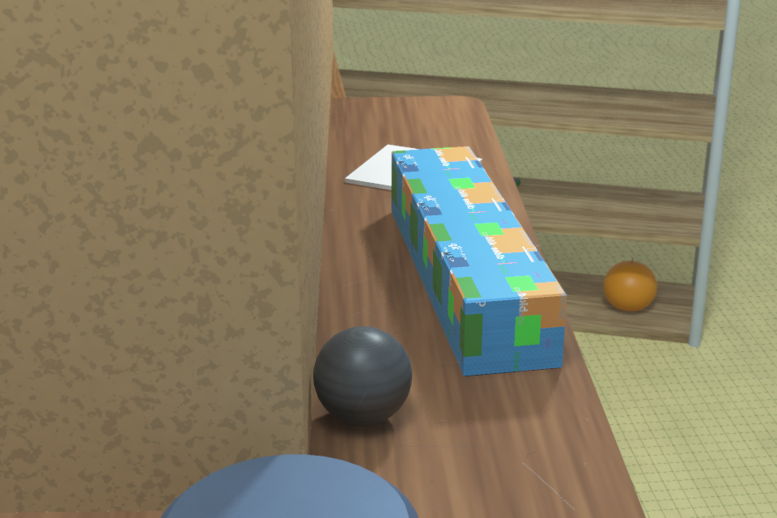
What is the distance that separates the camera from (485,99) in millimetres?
1853

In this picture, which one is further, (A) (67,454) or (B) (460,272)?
(B) (460,272)

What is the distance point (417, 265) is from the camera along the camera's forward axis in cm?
65.0

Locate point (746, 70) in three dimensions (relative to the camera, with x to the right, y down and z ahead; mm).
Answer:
(859, -451, 3081)

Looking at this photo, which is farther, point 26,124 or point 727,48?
point 727,48

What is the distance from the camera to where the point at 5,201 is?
1.366ft

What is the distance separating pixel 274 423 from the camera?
0.455 metres

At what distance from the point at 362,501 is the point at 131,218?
4.67 inches

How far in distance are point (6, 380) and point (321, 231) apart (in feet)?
0.858

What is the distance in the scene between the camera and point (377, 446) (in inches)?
19.98

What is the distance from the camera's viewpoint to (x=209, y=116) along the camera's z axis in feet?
1.331

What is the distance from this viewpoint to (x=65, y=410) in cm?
45.0

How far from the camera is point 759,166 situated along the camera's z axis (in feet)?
8.217

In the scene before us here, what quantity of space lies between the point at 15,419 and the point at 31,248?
0.221 feet

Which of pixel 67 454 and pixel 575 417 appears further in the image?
pixel 575 417

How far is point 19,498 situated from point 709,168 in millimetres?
1409

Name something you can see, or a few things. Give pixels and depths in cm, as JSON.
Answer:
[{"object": "ball", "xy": [363, 375], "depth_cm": 49.8}]

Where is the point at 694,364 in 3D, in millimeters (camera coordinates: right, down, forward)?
(429, 148, 1804)
